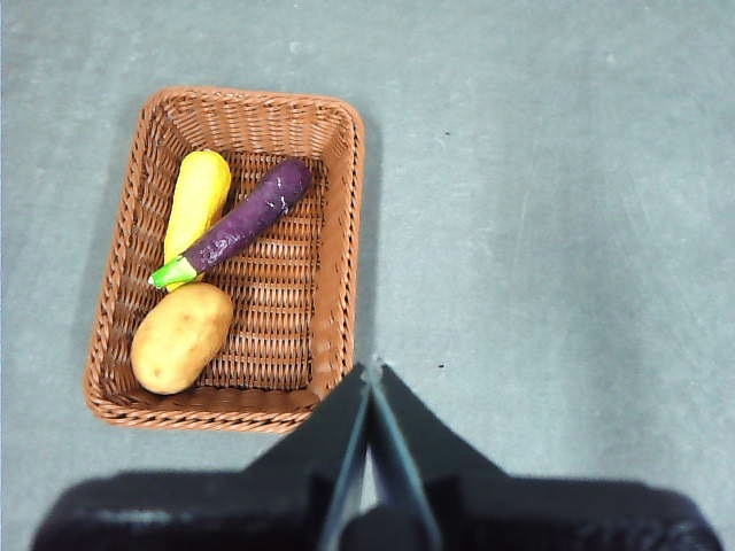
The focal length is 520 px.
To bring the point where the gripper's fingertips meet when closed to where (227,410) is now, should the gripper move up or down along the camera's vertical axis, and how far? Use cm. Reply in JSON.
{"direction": "down", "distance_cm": 7.6}

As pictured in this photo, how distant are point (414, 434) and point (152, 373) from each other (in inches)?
13.69

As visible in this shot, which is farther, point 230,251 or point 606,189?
point 606,189

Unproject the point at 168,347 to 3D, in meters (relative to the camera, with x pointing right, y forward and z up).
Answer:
(-0.156, 0.389, -0.055)

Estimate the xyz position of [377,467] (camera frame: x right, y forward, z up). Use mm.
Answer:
(0, 112, -42)

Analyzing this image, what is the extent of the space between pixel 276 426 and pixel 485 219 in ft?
0.942

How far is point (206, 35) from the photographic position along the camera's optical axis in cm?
56.3

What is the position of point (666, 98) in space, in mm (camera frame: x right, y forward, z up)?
(331, 594, 201)

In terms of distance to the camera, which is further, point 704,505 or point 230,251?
point 704,505

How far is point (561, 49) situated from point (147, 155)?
466 mm

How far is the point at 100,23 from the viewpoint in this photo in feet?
1.826

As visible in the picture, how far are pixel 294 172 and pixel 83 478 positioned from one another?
0.303 m

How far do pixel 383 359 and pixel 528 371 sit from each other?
13.6 centimetres

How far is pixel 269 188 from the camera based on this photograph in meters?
0.443

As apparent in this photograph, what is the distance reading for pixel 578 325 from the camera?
0.498 meters

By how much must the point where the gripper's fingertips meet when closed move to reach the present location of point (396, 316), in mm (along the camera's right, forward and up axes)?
(19, 349, -14)

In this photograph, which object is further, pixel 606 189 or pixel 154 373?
pixel 606 189

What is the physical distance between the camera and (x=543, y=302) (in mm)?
502

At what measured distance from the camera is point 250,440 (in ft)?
1.418

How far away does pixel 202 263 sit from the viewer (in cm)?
41.0

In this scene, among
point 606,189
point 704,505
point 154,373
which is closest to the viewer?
point 154,373

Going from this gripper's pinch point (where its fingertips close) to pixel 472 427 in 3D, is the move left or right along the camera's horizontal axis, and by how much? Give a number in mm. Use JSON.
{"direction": "right", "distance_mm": 85}

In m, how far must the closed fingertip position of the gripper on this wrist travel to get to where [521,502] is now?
0.081

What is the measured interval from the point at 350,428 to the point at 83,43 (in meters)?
0.611

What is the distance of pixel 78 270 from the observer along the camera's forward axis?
0.467m

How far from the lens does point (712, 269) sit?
531 mm

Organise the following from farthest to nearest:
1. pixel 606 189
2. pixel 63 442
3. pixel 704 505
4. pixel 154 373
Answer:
pixel 606 189 → pixel 704 505 → pixel 63 442 → pixel 154 373
